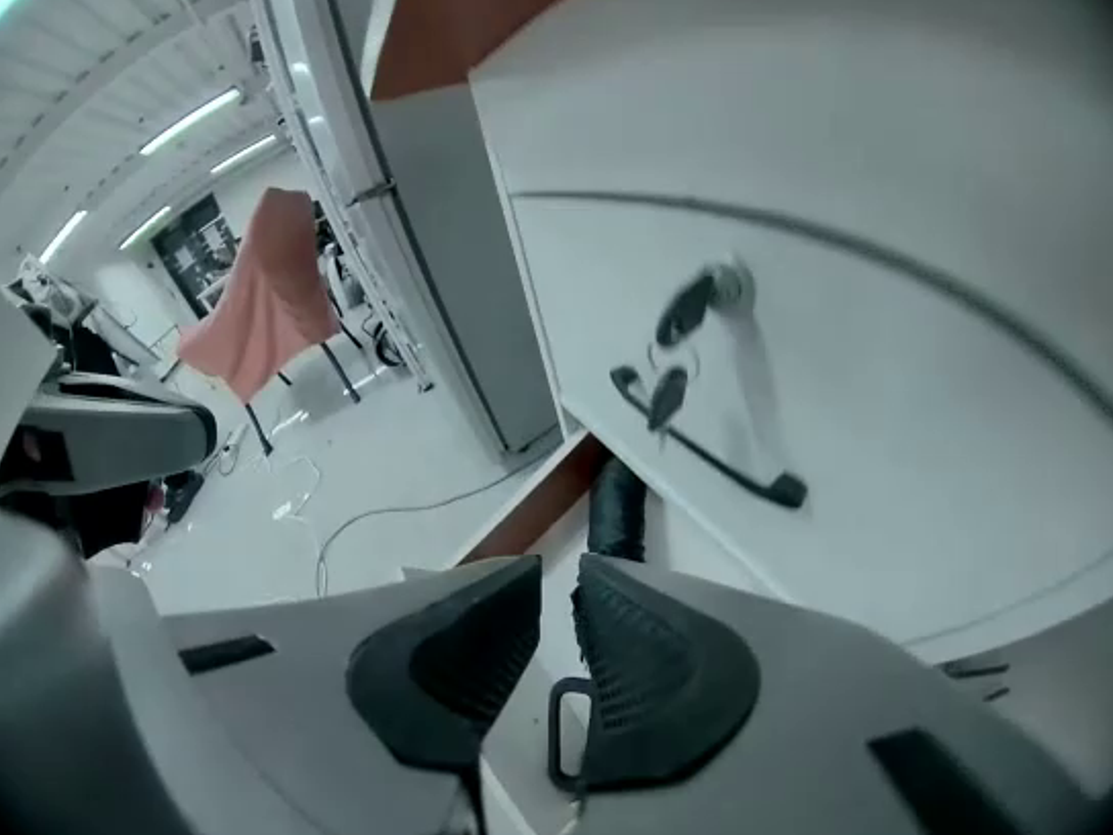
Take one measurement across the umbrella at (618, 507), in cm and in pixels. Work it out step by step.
Physical span ≈ 6.1 cm
Opposite edges: (591, 507), (646, 509)
Apparent span = sqrt((646 - 591)^2 + (509 - 507)^2) = 55 px
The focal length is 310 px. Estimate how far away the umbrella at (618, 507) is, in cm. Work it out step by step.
Depth = focal length * physical span / apparent span = 310 * 6.1 / 55 = 34.4 cm
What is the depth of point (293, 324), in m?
0.954
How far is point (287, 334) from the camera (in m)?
0.955
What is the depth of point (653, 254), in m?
0.120
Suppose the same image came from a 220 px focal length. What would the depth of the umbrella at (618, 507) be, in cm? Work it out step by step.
Depth = focal length * physical span / apparent span = 220 * 6.1 / 55 = 24.4 cm
